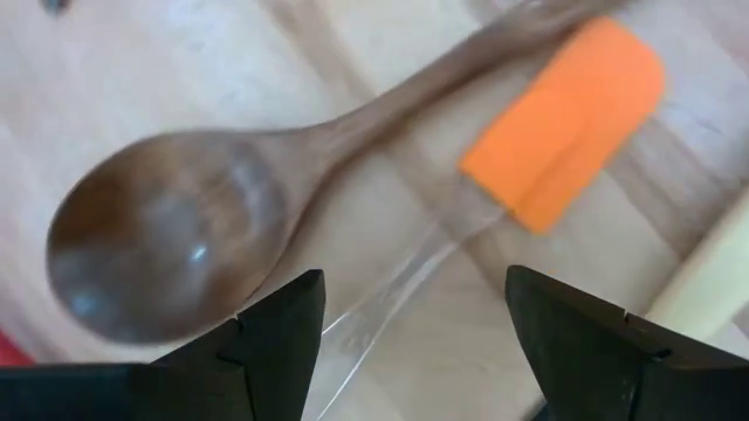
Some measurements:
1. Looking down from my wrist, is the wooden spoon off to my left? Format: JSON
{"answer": true}
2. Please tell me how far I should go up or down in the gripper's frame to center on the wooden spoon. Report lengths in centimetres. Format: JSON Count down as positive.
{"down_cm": -1.7}
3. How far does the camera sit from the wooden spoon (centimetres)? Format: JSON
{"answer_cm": 10.6}
